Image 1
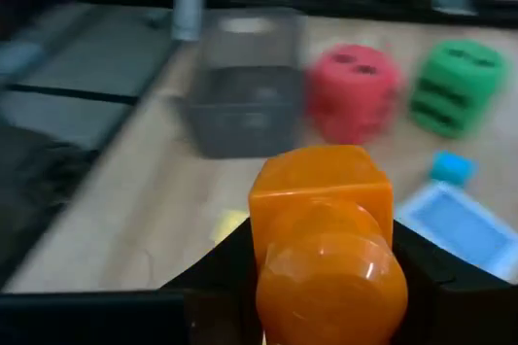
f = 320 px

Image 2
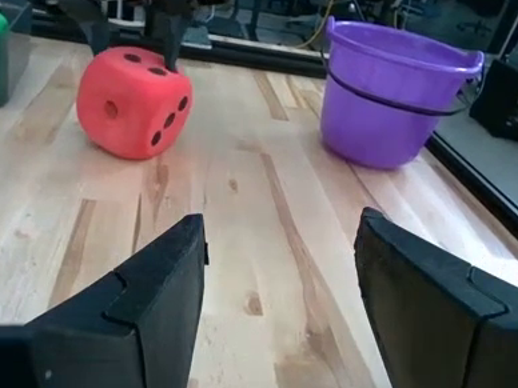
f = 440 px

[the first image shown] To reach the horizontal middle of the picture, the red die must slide left.
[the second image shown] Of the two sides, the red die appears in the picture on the left.
